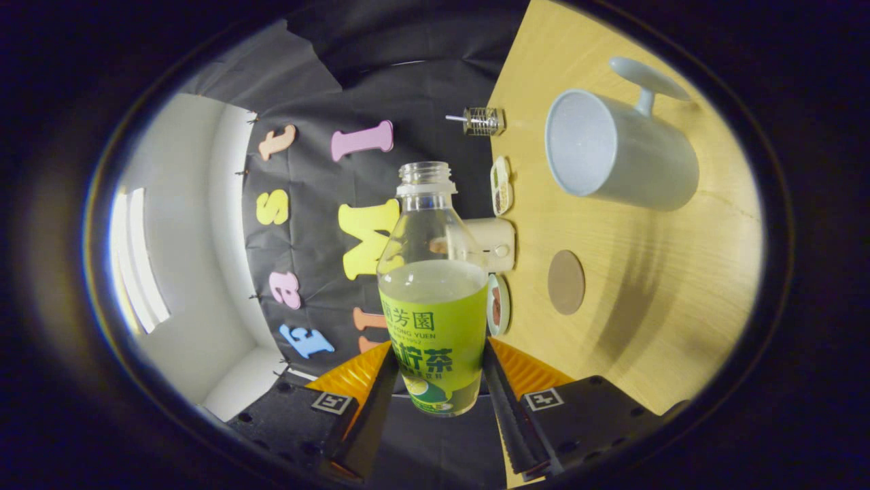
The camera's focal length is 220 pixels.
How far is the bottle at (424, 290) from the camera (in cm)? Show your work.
True size ≈ 4.8 cm
Edges: (380, 294), (485, 285)
Apparent size = √((485 − 380)² + (294 − 285)²) = 105 px
Depth = focal length × true size / apparent size = 220 × 4.8 / 105 = 10.1 cm
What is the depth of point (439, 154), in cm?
73.5
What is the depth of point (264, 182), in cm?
75.6
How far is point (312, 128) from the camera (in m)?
0.715
